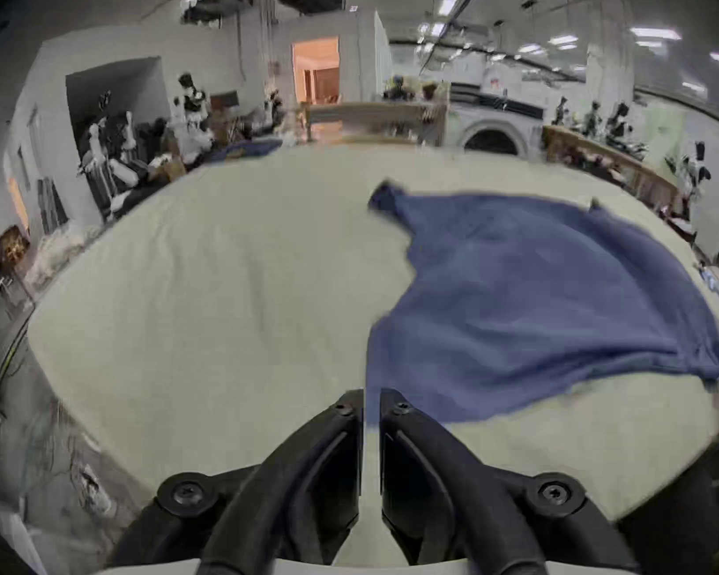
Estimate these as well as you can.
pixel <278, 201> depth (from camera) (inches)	17.7
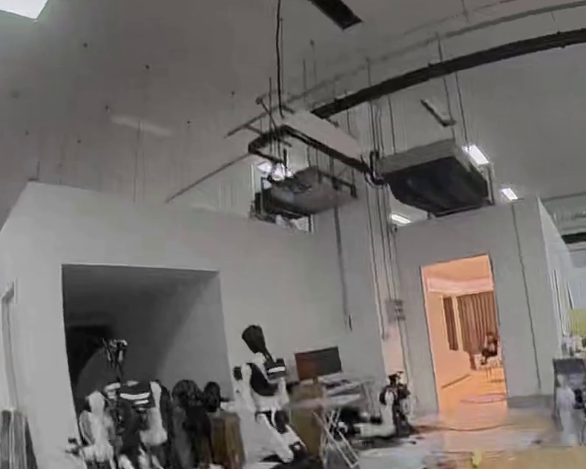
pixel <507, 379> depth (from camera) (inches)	206.3
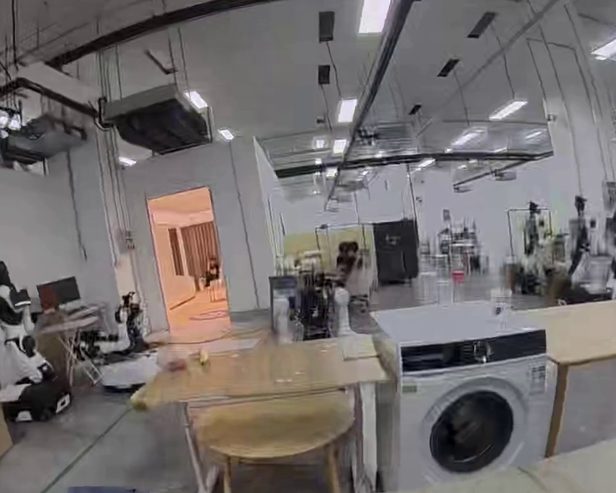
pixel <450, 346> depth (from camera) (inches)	46.7
